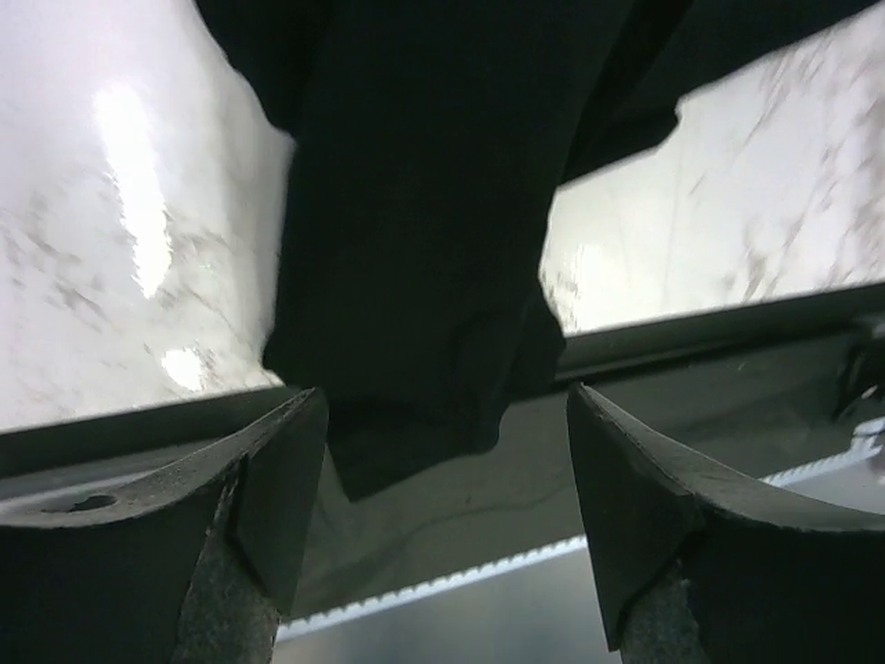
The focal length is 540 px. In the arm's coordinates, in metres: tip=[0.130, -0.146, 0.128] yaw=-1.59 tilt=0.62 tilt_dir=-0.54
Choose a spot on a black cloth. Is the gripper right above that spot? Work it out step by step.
Black cloth: pixel (440, 118)
Spot straight below the gripper: (366, 298)
Error right in the image: about 0.030 m
Error up in the image: about 0.076 m
Image right, in the arm's axes = (cos(yaw), sin(yaw)) = (cos(-1.59), sin(-1.59)) = (-0.019, -1.000)
Image up, in the arm's axes = (-sin(yaw), cos(yaw)) = (1.000, -0.019)
Move = error right * image right + error up * image up = 0.030 * (-0.019, -1.000) + 0.076 * (1.000, -0.019) = (0.075, -0.031) m
New position = tip + move = (0.130, -0.146) + (0.075, -0.031) = (0.205, -0.177) m
Length of the move = sqrt(0.075^2 + (-0.031)^2) = 0.081 m
Lined up (within 0.02 m)? 0.081 >= 0.02, so no
